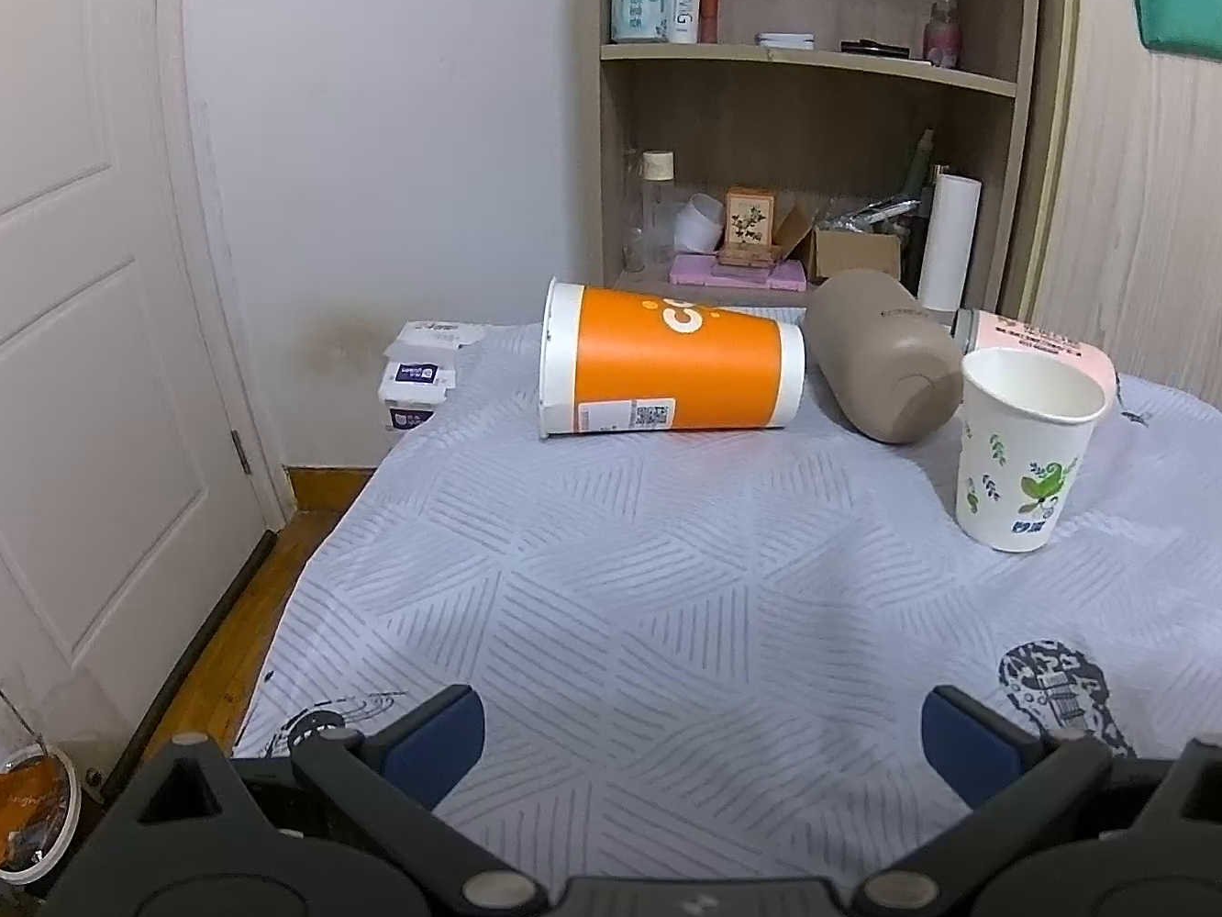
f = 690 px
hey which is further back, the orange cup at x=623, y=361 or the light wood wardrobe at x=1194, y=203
the light wood wardrobe
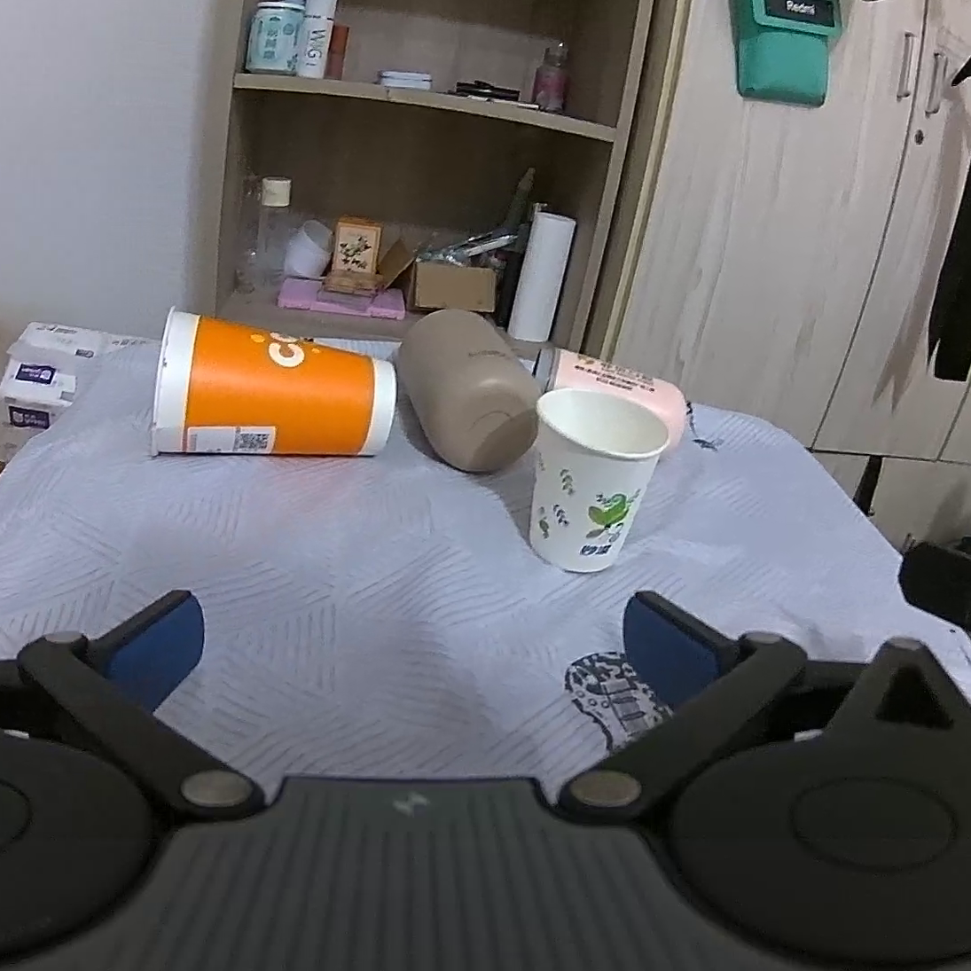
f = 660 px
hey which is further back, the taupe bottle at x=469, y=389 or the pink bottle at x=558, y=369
the pink bottle
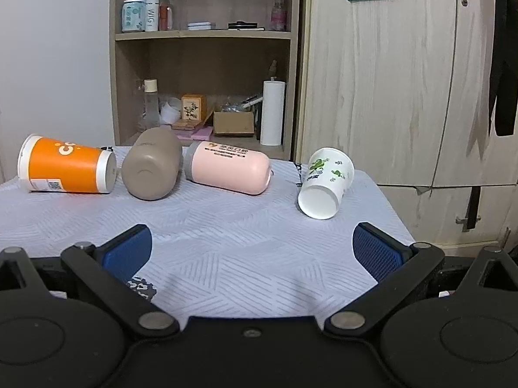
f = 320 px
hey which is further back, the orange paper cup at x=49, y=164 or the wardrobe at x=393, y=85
the wardrobe
